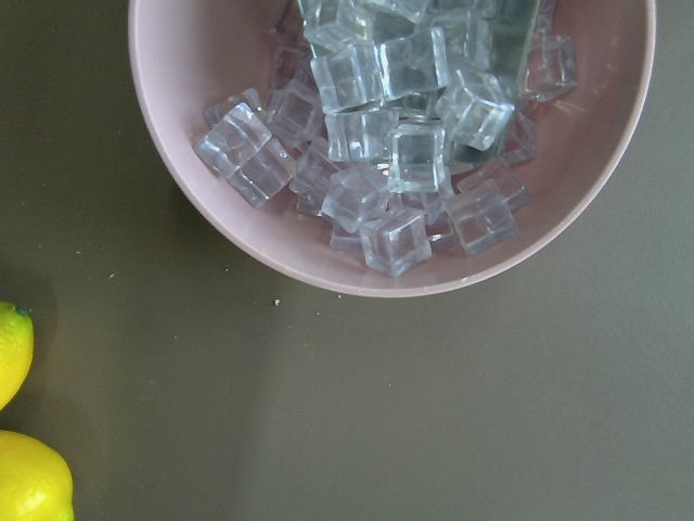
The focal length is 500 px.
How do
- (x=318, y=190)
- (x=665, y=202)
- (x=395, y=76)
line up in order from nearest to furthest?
(x=395, y=76) → (x=318, y=190) → (x=665, y=202)

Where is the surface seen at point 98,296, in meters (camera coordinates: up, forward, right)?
(-0.023, 0.301, -0.150)

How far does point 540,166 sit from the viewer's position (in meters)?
0.241

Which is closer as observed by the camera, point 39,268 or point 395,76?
point 395,76

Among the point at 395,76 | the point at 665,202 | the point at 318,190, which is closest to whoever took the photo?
the point at 395,76

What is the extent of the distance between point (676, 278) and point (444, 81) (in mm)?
205

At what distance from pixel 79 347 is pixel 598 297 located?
12.34 inches

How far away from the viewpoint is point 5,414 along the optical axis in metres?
0.309

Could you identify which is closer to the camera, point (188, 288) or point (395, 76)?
point (395, 76)

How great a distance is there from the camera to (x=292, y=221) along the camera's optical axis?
25.1 centimetres

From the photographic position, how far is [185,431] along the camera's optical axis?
1.015 feet

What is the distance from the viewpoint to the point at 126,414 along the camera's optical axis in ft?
1.012

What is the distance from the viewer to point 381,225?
0.218 m

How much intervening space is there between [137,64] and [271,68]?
0.090 meters

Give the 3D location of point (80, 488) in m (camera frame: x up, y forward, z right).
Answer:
(-0.144, 0.313, -0.168)

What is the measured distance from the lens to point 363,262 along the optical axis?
232 mm

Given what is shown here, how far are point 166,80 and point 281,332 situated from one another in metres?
0.155

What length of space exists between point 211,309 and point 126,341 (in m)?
0.056

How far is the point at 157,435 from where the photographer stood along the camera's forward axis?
310 mm

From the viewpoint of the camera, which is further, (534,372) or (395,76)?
(534,372)

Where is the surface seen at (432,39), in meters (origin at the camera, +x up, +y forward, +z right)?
(0.082, 0.186, 0.031)

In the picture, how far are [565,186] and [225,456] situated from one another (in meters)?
0.248

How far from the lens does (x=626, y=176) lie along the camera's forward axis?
291 millimetres
